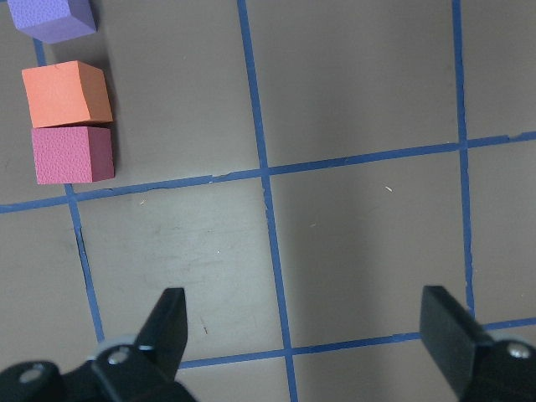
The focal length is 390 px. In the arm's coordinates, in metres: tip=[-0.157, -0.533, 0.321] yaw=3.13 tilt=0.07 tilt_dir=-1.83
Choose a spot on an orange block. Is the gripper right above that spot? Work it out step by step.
Orange block: at (65, 92)
Going straight down, the gripper lands at: (286, 195)
Gap right in the image ≈ -0.227 m
Gap up in the image ≈ 0.118 m
Image right, in the arm's axes = (cos(yaw), sin(yaw)) = (cos(3.13), sin(3.13)) = (-1.000, 0.012)
Image up, in the arm's axes = (-sin(yaw), cos(yaw)) = (-0.012, -1.000)
Move = gap right × image right + gap up × image up = -0.227 × (-1.000, 0.012) + 0.118 × (-0.012, -1.000) = (0.226, -0.121) m
Target = tip + move = (-0.157, -0.533) + (0.226, -0.121) = (0.069, -0.654) m
Distance to move = √(0.226² + (-0.121)²) = 0.256 m
Lined up (within 0.02 m)? 0.256 ≥ 0.02, so no
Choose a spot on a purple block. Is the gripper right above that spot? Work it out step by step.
Purple block: at (53, 21)
Going straight down, the gripper lands at: (286, 195)
Gap right in the image ≈ -0.235 m
Gap up in the image ≈ 0.188 m
Image right, in the arm's axes = (cos(yaw), sin(yaw)) = (cos(3.13), sin(3.13)) = (-1.000, 0.012)
Image up, in the arm's axes = (-sin(yaw), cos(yaw)) = (-0.012, -1.000)
Move = gap right × image right + gap up × image up = -0.235 × (-1.000, 0.012) + 0.188 × (-0.012, -1.000) = (0.233, -0.191) m
Target = tip + move = (-0.157, -0.533) + (0.233, -0.191) = (0.076, -0.724) m
Distance to move = √(0.233² + (-0.191)²) = 0.301 m
Lined up (within 0.02 m)? 0.301 ≥ 0.02, so no
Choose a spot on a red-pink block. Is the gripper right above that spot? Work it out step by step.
Red-pink block: at (69, 154)
Going straight down, the gripper lands at: (286, 195)
Gap right in the image ≈ -0.230 m
Gap up in the image ≈ 0.054 m
Image right, in the arm's axes = (cos(yaw), sin(yaw)) = (cos(3.13), sin(3.13)) = (-1.000, 0.012)
Image up, in the arm's axes = (-sin(yaw), cos(yaw)) = (-0.012, -1.000)
Move = gap right × image right + gap up × image up = -0.230 × (-1.000, 0.012) + 0.054 × (-0.012, -1.000) = (0.229, -0.057) m
Target = tip + move = (-0.157, -0.533) + (0.229, -0.057) = (0.072, -0.590) m
Distance to move = √(0.229² + (-0.057)²) = 0.236 m
Lined up (within 0.02 m)? 0.236 ≥ 0.02, so no
